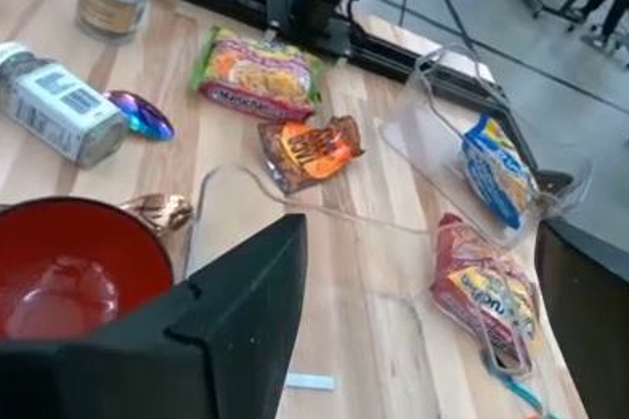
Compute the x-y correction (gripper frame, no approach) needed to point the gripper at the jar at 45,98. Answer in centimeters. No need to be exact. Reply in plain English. Go 26 centimetres to the left and 5 centimetres down.
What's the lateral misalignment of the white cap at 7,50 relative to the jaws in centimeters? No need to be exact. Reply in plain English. My estimate is 30 centimetres to the left.
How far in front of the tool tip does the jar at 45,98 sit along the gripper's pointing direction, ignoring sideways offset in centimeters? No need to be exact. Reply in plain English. Something like 28 centimetres.
